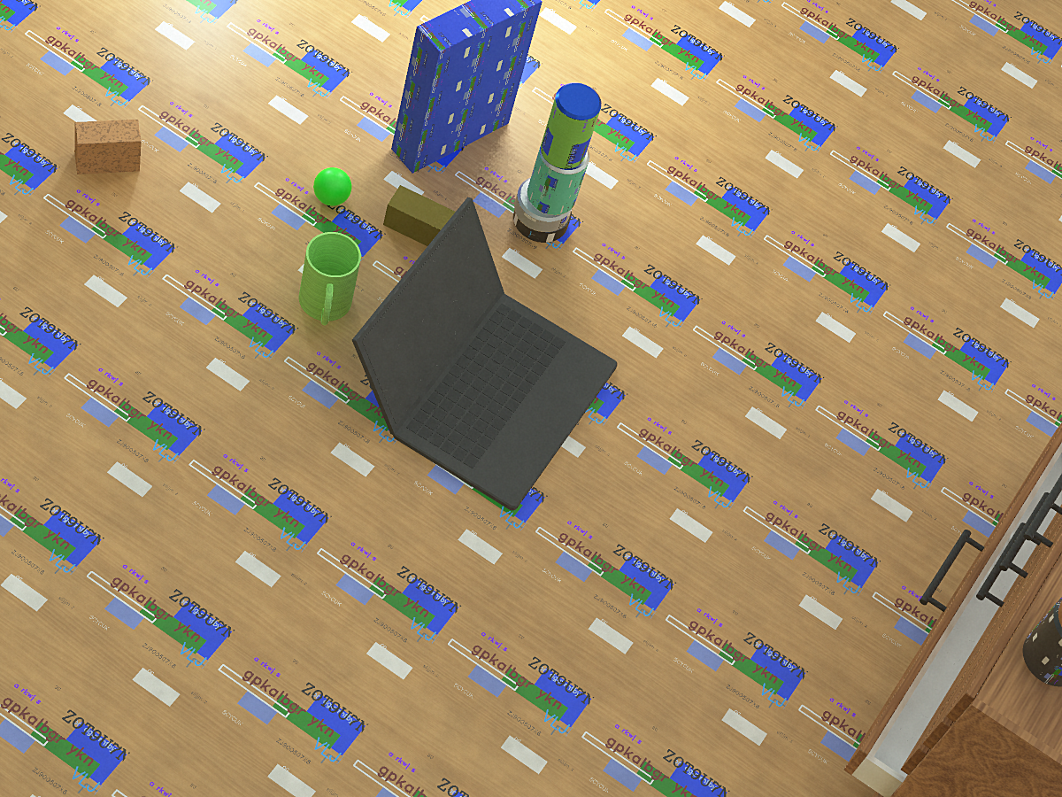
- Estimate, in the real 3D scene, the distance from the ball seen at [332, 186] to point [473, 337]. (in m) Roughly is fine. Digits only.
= 0.3
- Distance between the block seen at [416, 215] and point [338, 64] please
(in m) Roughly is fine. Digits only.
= 0.3
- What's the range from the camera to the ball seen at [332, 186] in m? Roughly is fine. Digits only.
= 3.3
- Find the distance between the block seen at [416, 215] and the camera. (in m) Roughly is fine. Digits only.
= 3.3
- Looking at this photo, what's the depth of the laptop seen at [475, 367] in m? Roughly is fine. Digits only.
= 3.2
